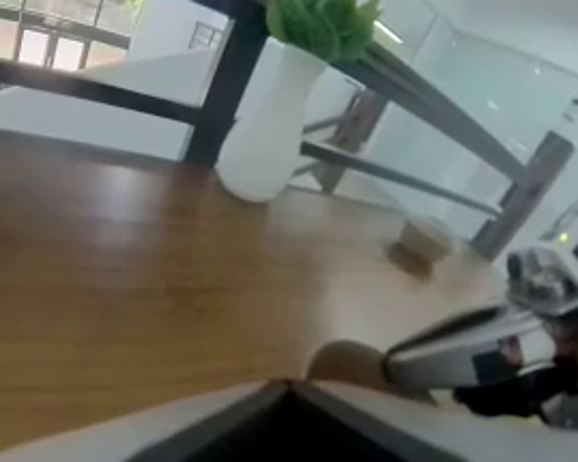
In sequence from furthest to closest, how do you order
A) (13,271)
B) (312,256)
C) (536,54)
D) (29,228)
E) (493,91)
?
1. (493,91)
2. (536,54)
3. (312,256)
4. (29,228)
5. (13,271)

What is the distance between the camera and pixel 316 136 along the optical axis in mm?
2462

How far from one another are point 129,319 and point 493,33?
4.569 meters

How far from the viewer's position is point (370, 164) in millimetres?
757

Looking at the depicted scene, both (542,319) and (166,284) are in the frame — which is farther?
(166,284)

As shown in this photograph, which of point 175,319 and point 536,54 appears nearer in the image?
point 175,319

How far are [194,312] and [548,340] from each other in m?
0.238

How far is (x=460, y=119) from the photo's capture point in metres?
0.788

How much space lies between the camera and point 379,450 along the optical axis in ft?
0.214

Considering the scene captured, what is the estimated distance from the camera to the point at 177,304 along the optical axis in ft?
0.787

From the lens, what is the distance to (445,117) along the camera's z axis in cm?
75.2

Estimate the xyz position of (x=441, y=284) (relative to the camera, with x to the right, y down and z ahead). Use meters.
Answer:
(0.251, 0.089, 0.507)

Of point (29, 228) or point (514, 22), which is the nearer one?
point (29, 228)

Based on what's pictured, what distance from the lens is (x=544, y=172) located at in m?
1.420

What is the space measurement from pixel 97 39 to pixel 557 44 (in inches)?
280.70

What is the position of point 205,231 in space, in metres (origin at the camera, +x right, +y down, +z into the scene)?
(-0.088, 0.000, 0.337)

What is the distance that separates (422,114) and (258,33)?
45.9cm

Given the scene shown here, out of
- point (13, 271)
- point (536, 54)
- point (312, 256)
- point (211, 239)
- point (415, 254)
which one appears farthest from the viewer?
point (536, 54)

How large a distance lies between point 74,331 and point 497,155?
4.079 ft

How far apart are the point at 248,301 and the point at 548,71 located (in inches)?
164.63

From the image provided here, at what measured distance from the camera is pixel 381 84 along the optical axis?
0.608m

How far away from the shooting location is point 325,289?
35.1 centimetres

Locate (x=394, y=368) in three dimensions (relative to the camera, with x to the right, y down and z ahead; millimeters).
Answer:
(70, 91, 202)
